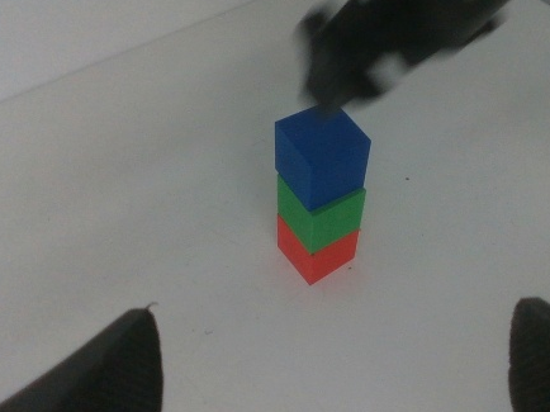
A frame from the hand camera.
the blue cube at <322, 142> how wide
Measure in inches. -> 2.8
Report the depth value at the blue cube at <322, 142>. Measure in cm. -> 40.4
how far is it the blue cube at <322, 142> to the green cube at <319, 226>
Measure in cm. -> 7.0
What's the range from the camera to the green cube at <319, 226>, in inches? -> 17.3
